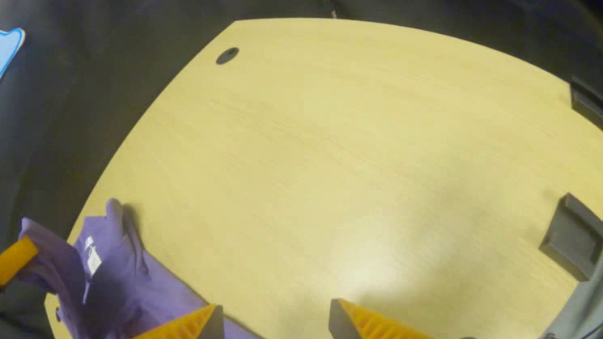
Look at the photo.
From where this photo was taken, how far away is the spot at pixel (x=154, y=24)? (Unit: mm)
451
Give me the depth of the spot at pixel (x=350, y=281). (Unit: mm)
189
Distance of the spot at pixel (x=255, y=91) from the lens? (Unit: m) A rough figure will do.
0.37
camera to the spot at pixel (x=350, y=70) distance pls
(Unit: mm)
309
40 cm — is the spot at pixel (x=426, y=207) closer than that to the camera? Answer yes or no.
yes
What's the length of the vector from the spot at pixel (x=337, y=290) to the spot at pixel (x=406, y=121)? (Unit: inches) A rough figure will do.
7
